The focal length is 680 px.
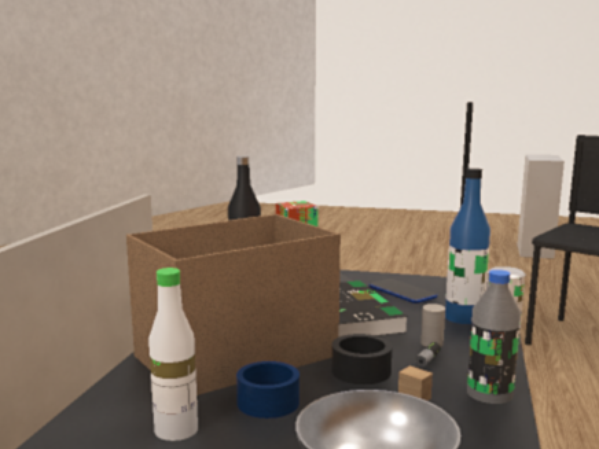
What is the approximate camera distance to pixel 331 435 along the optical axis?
2.854 ft

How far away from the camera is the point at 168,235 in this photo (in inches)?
46.13

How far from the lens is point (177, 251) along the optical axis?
118.8 centimetres

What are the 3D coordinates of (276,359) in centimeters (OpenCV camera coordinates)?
(-3.7, 22.3, 110.8)

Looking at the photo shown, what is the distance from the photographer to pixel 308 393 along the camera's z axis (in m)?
1.04

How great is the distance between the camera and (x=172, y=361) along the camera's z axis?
2.877 feet

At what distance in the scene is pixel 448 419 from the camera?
0.83m

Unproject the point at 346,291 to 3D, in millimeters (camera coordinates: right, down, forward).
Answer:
(100, 143, 1433)

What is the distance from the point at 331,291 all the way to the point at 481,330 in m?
0.26

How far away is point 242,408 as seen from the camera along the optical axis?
978 mm

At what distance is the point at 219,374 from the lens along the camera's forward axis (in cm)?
104.9

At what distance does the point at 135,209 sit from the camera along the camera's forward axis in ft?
5.66

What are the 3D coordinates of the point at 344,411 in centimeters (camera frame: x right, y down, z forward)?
(5.9, 24.9, 89.2)

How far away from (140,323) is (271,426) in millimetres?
319

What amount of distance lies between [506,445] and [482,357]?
0.15 metres
